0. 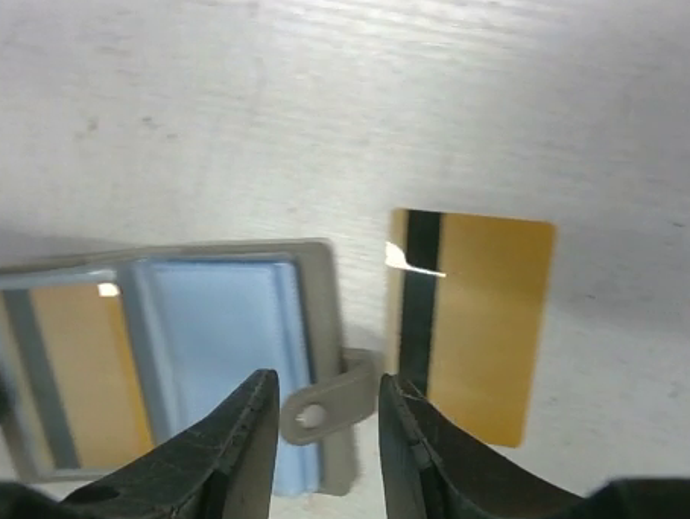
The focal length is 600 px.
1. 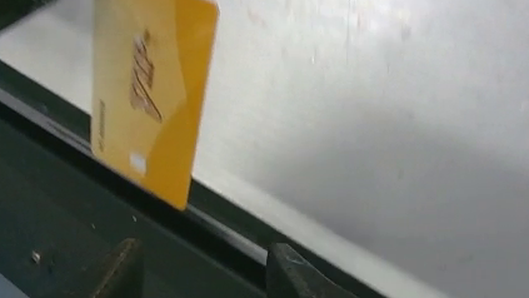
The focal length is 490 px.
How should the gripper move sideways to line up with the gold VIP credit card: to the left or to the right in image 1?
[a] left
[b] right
a
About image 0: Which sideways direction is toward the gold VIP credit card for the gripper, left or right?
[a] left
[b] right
b
